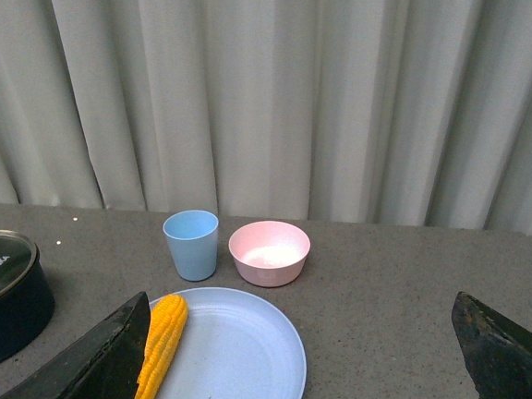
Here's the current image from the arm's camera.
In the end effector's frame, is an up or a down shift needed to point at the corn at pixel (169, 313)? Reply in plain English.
In the tool frame, pointing straight at the corn at pixel (169, 313) requires the gripper to move down.
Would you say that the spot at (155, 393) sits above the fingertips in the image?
No.
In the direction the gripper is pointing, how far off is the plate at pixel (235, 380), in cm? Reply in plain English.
The gripper's remaining advance to be level with the plate at pixel (235, 380) is 17.7 cm.
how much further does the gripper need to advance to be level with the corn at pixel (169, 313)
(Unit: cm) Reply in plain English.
Along the tool axis, the corn at pixel (169, 313) sits beyond the tool tip by 23.5 cm.
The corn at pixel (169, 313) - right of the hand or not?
no
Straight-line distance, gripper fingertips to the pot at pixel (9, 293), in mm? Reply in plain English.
The straight-line distance between the gripper tips and the pot at pixel (9, 293) is 419 mm.
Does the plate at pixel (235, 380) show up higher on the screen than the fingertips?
No.
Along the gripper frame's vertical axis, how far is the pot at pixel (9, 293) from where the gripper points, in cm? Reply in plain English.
The up/down offset of the pot at pixel (9, 293) from the tool axis, in gripper coordinates, is 20.1 cm down.
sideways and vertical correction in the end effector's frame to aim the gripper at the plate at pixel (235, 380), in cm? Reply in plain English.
In the gripper's frame, pointing the fingers straight at the plate at pixel (235, 380) calls for a shift of 3.8 cm to the left and 27.6 cm down.
